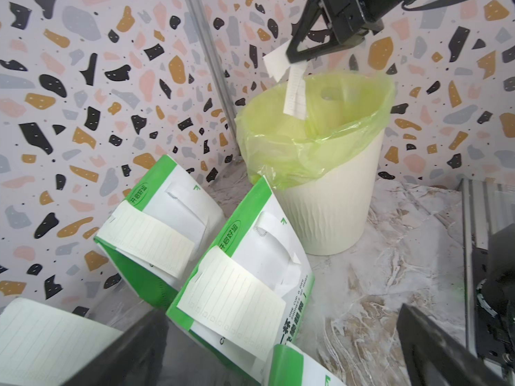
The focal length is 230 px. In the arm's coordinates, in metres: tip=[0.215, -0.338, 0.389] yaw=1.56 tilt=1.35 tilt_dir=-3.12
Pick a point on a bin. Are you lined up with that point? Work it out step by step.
Bin: pixel (332, 202)
Where the gripper would land if it went straight down: below the image
Gap right in the image ≈ 0.057 m
Gap up in the image ≈ 0.259 m
Image right, in the arm's axes = (cos(yaw), sin(yaw)) = (cos(1.56), sin(1.56)) = (0.011, 1.000)
Image up, in the arm's axes = (-sin(yaw), cos(yaw)) = (-1.000, 0.011)
Move = gap right × image right + gap up × image up = 0.057 × (0.011, 1.000) + 0.259 × (-1.000, 0.011) = (-0.258, 0.060) m
New position = tip + move = (0.215, -0.338) + (-0.258, 0.060) = (-0.043, -0.278) m
Length of the move = √((-0.258)² + 0.060²) = 0.265 m
Lined up (within 0.02 m)? 0.265 ≥ 0.02, so no
